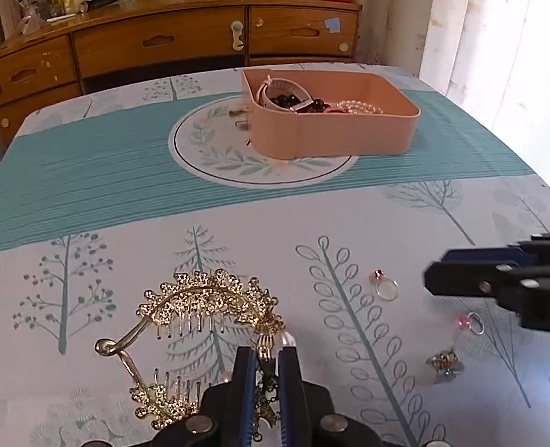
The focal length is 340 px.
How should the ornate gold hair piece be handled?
Grip it gently by its sturdy band so the delicate beads and teeth don't bend.
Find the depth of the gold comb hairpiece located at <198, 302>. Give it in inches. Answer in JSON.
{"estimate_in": 5.7}
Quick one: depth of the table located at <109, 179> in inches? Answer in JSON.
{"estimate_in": 11.5}
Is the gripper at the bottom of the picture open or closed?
Its dark fingers are close together, so it looks closed or nearly closed.
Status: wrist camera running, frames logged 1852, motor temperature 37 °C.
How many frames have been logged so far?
1852 frames
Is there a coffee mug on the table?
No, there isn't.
